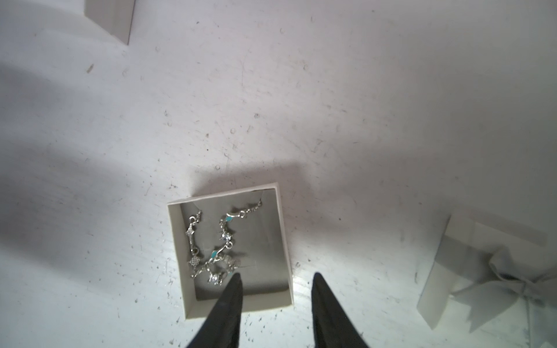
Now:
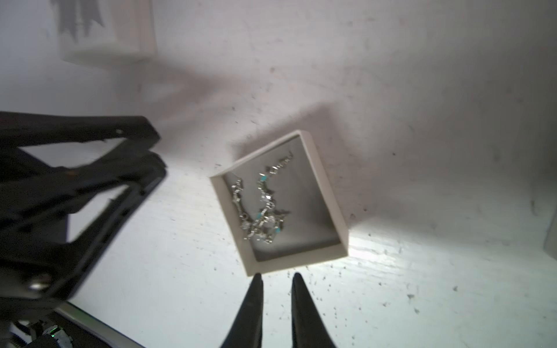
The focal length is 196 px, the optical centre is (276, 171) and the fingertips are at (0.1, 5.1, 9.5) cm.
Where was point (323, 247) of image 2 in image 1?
[269, 292]
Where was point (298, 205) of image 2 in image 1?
[254, 249]
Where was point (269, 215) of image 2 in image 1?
[224, 255]
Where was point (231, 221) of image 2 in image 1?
[180, 255]
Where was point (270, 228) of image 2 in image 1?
[222, 268]
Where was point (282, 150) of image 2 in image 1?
[253, 195]
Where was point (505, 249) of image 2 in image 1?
[396, 305]
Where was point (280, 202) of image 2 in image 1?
[238, 243]
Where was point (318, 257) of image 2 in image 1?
[263, 301]
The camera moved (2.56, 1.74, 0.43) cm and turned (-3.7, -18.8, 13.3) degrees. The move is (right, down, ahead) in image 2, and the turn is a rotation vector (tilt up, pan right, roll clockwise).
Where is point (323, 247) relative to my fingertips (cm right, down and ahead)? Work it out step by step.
In image 1: (269, 292)
Lens distortion: small
Without the rotation = (269, 292) rotated by (3.7, 18.8, -13.3) degrees = (362, 273)
Shift in x = 362 − 323 = 39 px
Pixels from centre = 362 − 276 = 86 px
Depth = (focal length × move right − pixels from centre × move ahead) / shift = (196 × 2.56 − 86 × 0.43) / 39 = (501.76 − 36.98) / 39 = 464.78 / 39 = 11.9 cm
Right of the camera ≈ 2.8 cm
Down from the camera ≈ 4.3 cm
Offset = (right, down, depth) − fingertips = (2.8, 4.3, 11.9) − (0.1, 5.1, 9.5) = (2.7, -0.8, 2.4) cm
Between the fingers? no
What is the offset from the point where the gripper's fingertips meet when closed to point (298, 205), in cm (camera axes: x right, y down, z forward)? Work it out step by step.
In image 1: (254, 249)
Lens distortion: small
Without the rotation = (254, 249) rotated by (3.7, 18.8, -13.3) degrees = (336, 232)
Shift in x = 336 − 298 = 38 px
Pixels from centre = 336 − 276 = 60 px
Depth = (focal length × move right − pixels from centre × move ahead) / shift = (196 × 2.56 − 60 × 0.43) / 38 = (501.76 − 25.8) / 38 = 475.96 / 38 = 12.5 cm
Right of the camera ≈ 1.4 cm
Down from the camera ≈ 2.0 cm
Offset = (right, down, depth) − fingertips = (1.4, 2.0, 12.5) − (0.1, 5.1, 9.5) = (1.3, -3.1, 3.0) cm
Between the fingers? no
